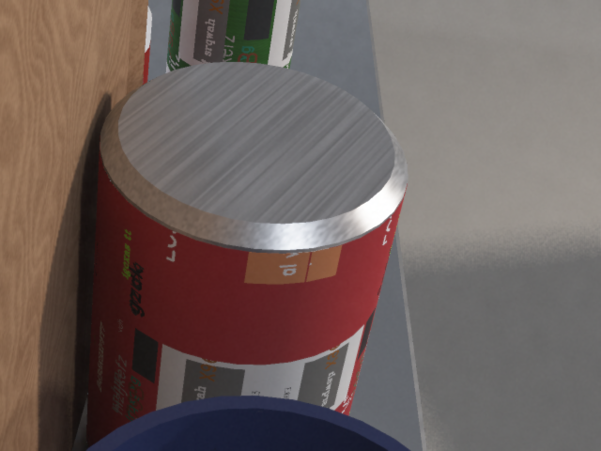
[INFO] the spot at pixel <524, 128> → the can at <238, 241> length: 191.9 centimeters
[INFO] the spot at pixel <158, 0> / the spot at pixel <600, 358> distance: 125.8 centimeters
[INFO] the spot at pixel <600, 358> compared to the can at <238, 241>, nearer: the can at <238, 241>
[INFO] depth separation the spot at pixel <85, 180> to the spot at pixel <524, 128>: 183.3 centimeters
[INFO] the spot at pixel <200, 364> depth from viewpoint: 27.4 centimeters
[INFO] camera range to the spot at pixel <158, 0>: 54.6 centimeters
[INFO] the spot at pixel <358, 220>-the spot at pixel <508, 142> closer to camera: the spot at pixel <358, 220>
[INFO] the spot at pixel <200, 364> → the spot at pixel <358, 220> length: 5.1 centimeters
